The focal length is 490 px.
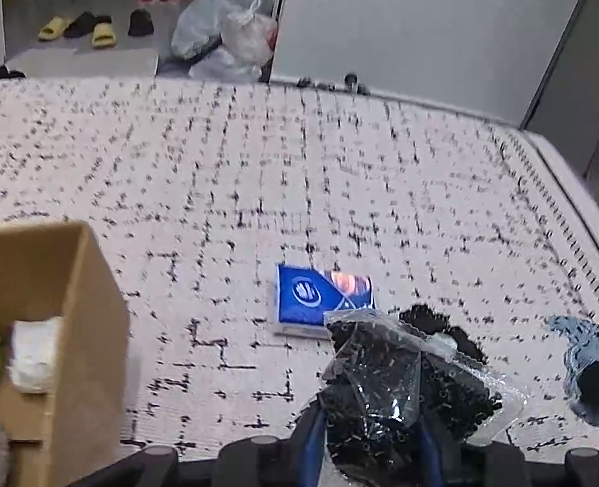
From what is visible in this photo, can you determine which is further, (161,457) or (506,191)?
(506,191)

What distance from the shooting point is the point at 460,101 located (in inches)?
61.74

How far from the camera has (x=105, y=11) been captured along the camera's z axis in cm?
210.5

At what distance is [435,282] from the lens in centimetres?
39.0

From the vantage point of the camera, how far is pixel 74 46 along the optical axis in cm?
172.8

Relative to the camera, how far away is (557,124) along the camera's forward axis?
1373 mm

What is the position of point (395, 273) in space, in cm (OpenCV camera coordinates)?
(7.8, 2.4, 39.1)

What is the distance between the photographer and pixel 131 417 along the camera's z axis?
9.98 inches

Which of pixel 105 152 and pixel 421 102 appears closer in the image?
pixel 105 152

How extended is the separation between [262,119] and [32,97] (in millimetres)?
312

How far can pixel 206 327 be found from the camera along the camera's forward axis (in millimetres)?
323

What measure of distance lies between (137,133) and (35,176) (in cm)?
12.0

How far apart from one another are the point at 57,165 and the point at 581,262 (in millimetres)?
544

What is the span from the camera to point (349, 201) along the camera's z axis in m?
0.453

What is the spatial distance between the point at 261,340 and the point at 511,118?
5.202 feet

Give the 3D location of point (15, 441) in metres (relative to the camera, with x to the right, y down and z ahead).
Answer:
(-0.166, 0.104, 0.223)

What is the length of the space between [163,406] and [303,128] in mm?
365

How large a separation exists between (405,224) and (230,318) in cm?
19.7

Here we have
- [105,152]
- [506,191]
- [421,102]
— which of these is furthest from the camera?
[421,102]

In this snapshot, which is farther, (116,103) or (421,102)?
(421,102)

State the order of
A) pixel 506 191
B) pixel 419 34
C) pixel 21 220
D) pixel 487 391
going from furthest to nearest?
pixel 419 34
pixel 506 191
pixel 21 220
pixel 487 391

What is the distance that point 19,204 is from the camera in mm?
395

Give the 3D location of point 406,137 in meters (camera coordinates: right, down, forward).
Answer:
(0.123, -0.128, 0.554)
